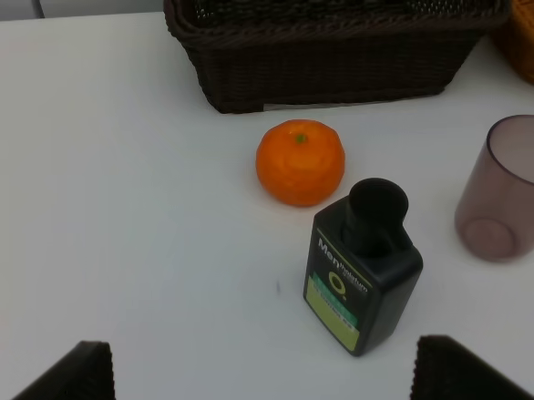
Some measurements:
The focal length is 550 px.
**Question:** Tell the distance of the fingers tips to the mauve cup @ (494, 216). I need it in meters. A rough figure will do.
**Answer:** 0.32

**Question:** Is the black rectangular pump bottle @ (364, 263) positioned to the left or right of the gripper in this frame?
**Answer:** right

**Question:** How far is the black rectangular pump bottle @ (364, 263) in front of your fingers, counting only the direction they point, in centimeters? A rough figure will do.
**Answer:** 18

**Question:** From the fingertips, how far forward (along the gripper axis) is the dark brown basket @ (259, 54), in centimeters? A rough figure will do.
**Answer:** 39

